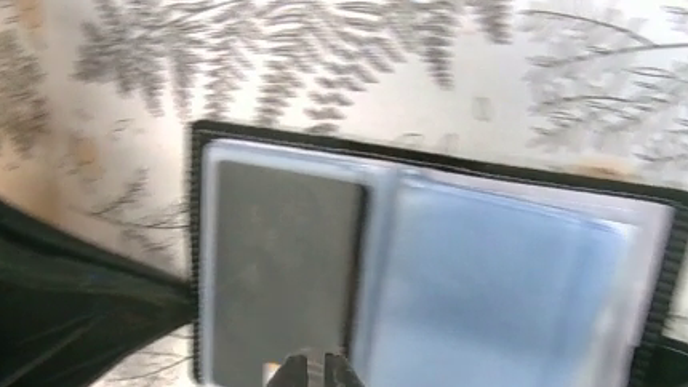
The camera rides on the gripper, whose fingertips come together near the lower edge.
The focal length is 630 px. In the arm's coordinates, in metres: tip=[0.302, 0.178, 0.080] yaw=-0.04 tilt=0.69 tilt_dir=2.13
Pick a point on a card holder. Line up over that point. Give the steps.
Card holder: at (492, 296)
Spot straight below the gripper: (392, 299)
Gap right in the picture ~ 0.031 m
Gap up in the picture ~ 0.005 m
Picture right, in the arm's axes = (cos(yaw), sin(yaw)) = (cos(-0.04), sin(-0.04)) = (0.999, -0.040)
Picture up, in the arm's axes = (-sin(yaw), cos(yaw)) = (0.040, 0.999)
Move = gap right * picture right + gap up * picture up = 0.031 * (0.999, -0.040) + 0.005 * (0.040, 0.999) = (0.031, 0.004) m
Target = tip + move = (0.302, 0.178) + (0.031, 0.004) = (0.333, 0.182) m
Length of the move = sqrt(0.031**2 + 0.004**2) = 0.031 m
Already lined up (within 0.02 m)? 0.031 >= 0.02, so no
